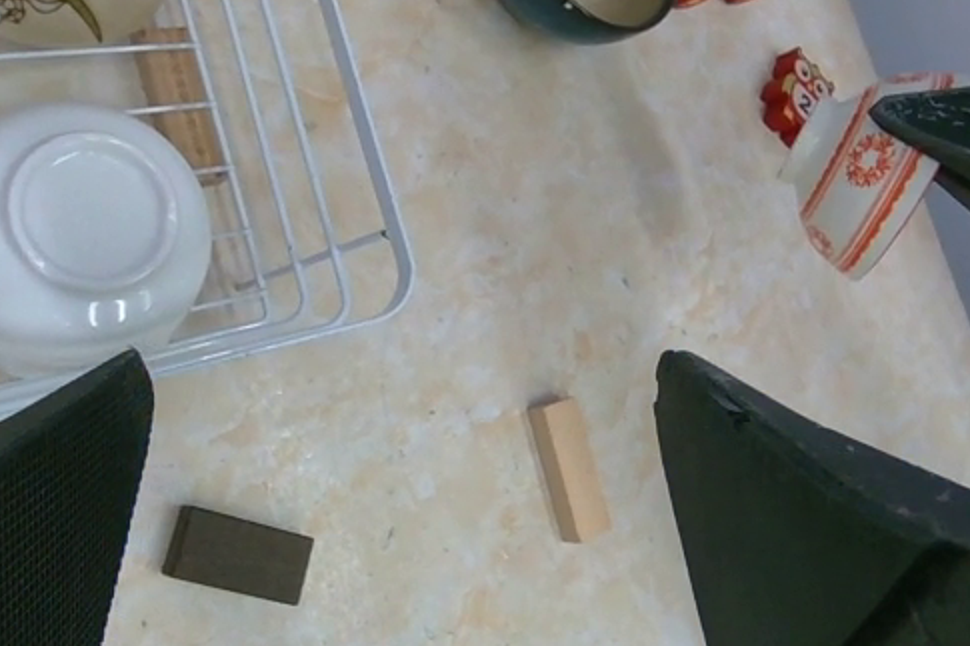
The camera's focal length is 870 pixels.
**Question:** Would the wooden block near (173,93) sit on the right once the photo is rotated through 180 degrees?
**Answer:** yes

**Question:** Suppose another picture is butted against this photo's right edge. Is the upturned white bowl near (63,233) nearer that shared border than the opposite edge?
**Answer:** no

